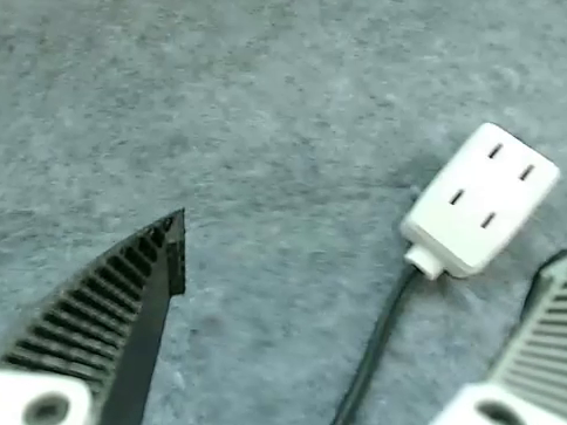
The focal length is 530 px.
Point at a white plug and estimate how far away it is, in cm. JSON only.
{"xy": [475, 206], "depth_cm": 18.1}
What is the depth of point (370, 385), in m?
0.175
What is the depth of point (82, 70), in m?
0.243
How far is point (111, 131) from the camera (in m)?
0.227
